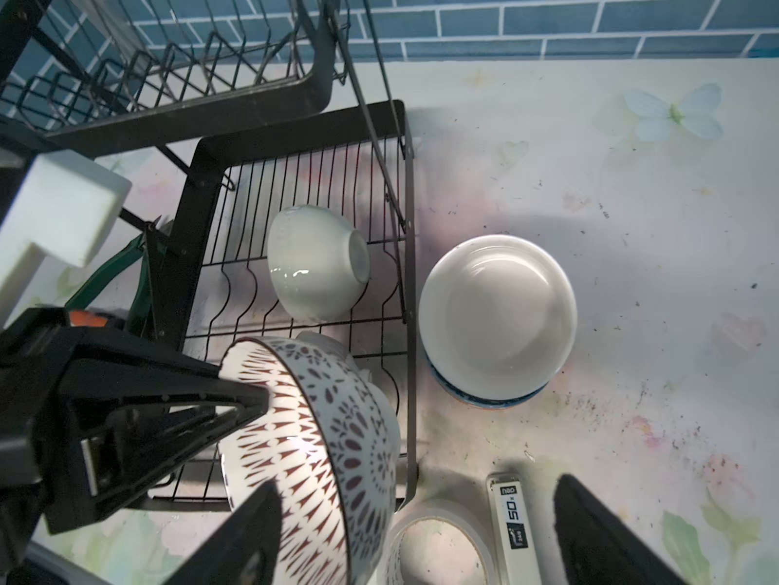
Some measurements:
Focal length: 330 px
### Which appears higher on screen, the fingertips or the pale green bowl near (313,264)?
The pale green bowl near (313,264)

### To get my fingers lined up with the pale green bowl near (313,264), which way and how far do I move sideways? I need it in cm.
8.5 centimetres left

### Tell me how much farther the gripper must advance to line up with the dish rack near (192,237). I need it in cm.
About 34.5 centimetres

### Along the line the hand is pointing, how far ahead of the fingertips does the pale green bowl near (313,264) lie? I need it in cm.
About 21.5 centimetres

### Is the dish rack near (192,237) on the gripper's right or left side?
Left

